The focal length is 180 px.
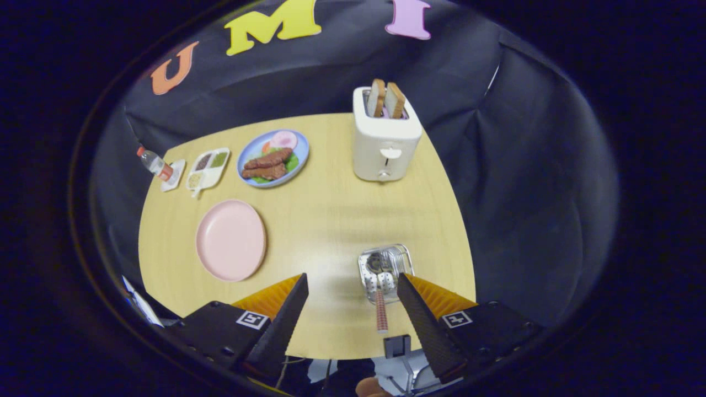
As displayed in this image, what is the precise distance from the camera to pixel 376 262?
0.326 meters

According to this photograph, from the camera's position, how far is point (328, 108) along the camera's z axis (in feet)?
2.006

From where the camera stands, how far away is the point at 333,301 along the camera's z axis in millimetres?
288

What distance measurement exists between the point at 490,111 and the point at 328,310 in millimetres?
992

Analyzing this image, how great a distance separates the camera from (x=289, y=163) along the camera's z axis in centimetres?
42.7

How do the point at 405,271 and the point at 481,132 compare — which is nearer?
the point at 405,271

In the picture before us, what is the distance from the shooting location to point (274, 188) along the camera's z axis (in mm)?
402

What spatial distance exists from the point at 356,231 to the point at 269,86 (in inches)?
25.47

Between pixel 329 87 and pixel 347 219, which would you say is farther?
pixel 329 87

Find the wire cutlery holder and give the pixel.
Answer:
(386,270)

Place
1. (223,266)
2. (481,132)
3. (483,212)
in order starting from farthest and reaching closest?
1. (483,212)
2. (481,132)
3. (223,266)

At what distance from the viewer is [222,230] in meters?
0.326

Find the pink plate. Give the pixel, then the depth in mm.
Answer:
[230, 240], 320 mm

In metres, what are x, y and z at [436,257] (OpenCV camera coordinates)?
(0.168, 0.136, 0.341)

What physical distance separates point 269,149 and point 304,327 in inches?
20.02

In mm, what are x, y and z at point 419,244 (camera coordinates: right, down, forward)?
(131, 104, 355)

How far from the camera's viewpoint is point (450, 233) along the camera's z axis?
37.1 centimetres

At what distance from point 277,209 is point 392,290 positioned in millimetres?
314

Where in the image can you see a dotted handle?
(381, 314)

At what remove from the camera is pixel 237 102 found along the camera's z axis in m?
0.464
